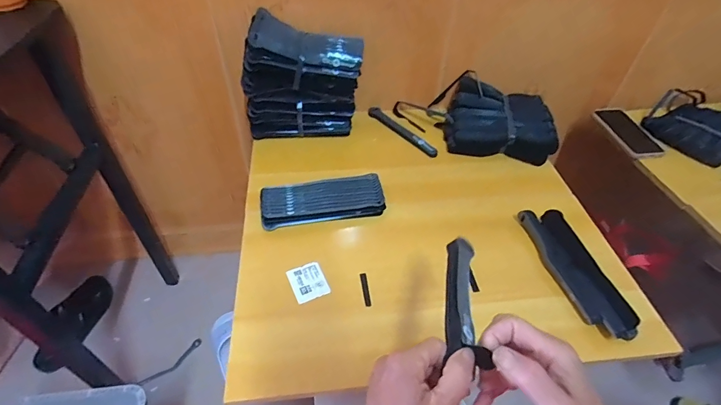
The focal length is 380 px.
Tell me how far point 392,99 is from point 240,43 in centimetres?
33.8

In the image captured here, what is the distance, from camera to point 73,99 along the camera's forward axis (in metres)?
0.699

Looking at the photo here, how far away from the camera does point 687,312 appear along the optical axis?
3.482 ft

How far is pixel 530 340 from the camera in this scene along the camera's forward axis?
28.2 centimetres

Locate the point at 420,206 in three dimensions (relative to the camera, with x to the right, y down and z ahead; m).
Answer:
(0.103, 0.007, 0.664)

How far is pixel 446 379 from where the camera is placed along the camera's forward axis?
10.46 inches

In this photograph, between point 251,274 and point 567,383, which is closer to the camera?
point 567,383

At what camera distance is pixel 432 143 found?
32.17 inches

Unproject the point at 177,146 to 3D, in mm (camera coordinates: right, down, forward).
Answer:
(-431, -133, 906)

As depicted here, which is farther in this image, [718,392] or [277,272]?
[718,392]

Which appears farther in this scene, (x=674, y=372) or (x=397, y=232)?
(x=674, y=372)

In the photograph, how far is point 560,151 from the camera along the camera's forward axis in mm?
1050

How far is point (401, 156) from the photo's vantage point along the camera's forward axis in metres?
0.798

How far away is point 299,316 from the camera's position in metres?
0.534

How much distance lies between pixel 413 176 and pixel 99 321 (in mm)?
934

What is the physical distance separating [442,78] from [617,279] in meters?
0.513

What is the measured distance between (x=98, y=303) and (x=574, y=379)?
3.864 ft

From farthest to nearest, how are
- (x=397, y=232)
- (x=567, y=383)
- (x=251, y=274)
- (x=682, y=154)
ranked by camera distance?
1. (x=682, y=154)
2. (x=397, y=232)
3. (x=251, y=274)
4. (x=567, y=383)

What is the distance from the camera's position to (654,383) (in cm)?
95.3

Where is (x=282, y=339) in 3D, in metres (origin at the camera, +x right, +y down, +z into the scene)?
(-0.104, 0.182, 0.513)

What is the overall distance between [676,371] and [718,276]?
25.6cm

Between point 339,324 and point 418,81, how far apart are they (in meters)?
0.557

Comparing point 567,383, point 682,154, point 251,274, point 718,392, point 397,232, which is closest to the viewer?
point 567,383
